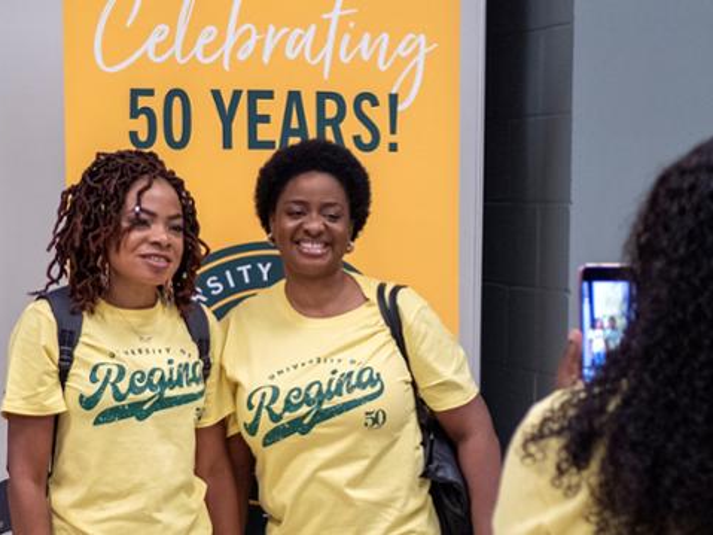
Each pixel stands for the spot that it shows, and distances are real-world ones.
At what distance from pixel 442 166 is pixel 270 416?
1.15m

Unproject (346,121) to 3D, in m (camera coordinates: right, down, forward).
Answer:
(-0.03, -0.40, 3.33)

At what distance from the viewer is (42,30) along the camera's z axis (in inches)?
117

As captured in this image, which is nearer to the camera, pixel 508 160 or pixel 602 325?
pixel 602 325

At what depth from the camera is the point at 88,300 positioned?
8.03ft

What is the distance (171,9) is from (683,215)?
2.15 meters

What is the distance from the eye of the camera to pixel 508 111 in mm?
3949

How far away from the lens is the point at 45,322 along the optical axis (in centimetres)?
239

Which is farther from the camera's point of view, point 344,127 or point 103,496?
point 344,127

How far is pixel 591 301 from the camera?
2.24 metres

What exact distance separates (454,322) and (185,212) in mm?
1112

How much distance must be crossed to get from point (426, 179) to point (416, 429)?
38.4 inches

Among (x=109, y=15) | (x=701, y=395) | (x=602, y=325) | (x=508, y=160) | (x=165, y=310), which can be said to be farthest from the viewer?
(x=508, y=160)

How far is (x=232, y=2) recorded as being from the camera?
10.5 ft

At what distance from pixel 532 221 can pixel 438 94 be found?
63 centimetres

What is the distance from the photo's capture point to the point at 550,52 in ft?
12.3

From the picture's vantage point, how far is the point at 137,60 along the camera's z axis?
3090mm

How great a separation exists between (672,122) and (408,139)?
90 centimetres

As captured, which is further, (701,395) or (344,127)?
(344,127)

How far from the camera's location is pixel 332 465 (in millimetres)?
2560

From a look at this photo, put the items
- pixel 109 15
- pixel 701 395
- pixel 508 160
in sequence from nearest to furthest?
1. pixel 701 395
2. pixel 109 15
3. pixel 508 160

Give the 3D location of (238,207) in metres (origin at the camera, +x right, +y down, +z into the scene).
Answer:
(-0.31, -0.16, 3.22)

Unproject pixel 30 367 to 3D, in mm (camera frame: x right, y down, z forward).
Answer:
(-620, 190, 2346)
